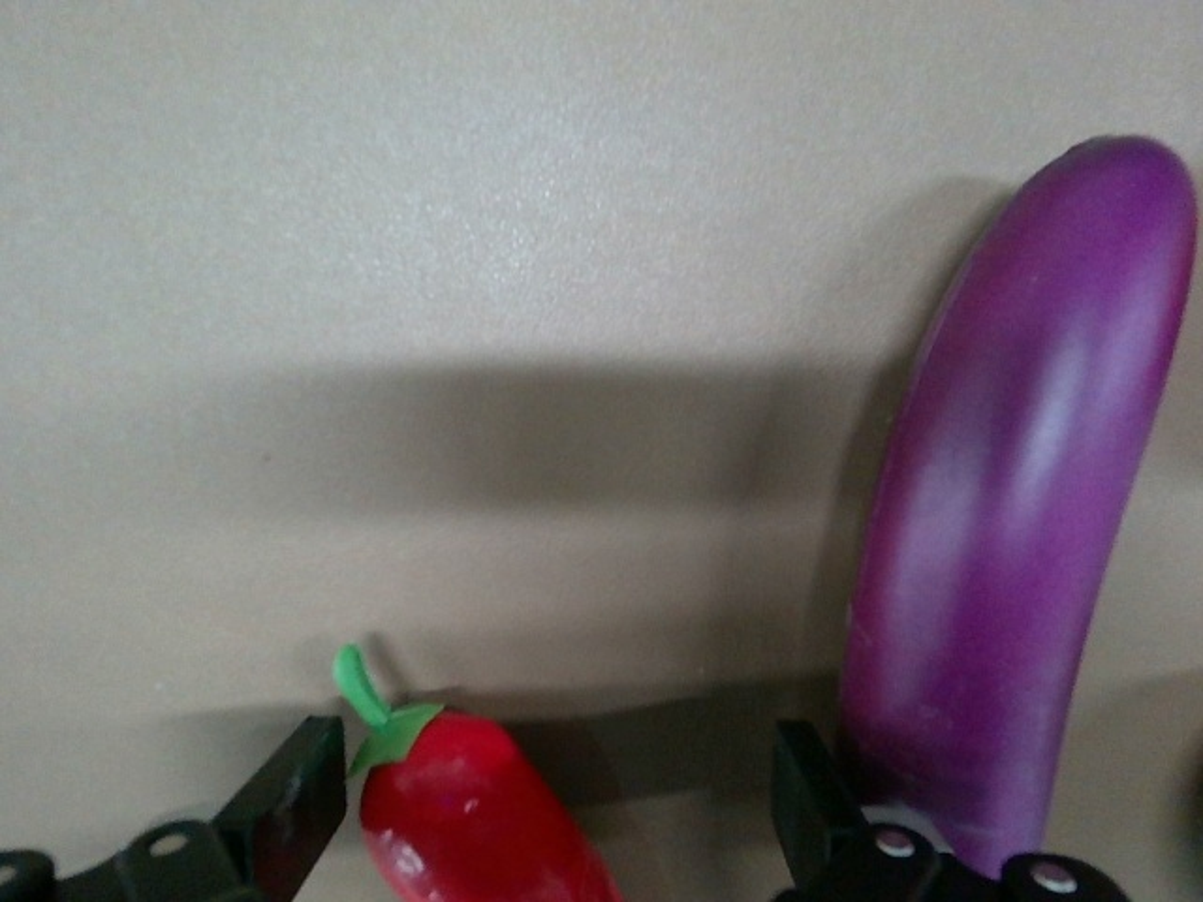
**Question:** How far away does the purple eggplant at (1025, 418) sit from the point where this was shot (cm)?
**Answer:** 11.4 cm

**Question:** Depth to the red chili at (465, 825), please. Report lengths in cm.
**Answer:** 13.1 cm

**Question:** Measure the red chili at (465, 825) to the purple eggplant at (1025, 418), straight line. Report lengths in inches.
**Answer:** 4.7 in

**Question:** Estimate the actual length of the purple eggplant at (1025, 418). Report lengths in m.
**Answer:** 0.119 m

